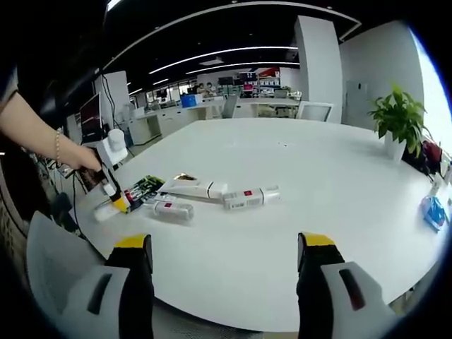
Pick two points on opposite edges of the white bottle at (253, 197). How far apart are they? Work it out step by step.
Real size ~ 12.0 cm
Endpoints: (223, 202), (279, 193)
Apparent size = sqrt((279 - 223)**2 + (202 - 193)**2) = 57 px
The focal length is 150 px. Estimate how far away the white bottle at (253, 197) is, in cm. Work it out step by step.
Distance = focal length * real size / apparent size = 150 * 12.0 / 57 = 31.6 cm
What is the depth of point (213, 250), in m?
0.22
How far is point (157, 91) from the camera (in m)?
4.83
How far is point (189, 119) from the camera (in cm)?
259.6
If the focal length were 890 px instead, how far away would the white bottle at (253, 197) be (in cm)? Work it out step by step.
Distance = focal length * real size / apparent size = 890 * 12.0 / 57 = 187.4 cm
